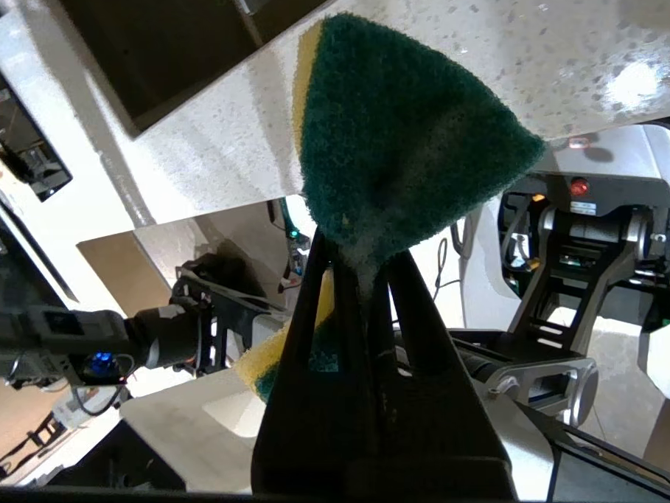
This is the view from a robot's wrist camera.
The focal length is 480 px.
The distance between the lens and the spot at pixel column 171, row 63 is 54.1 cm.
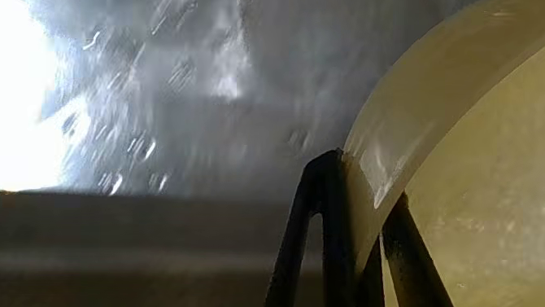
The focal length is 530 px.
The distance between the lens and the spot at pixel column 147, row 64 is 30.5 cm.
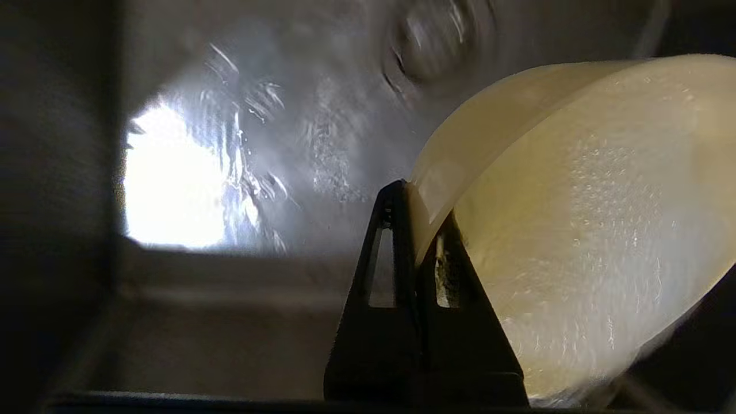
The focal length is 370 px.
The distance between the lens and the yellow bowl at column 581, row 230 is 16.1 cm.
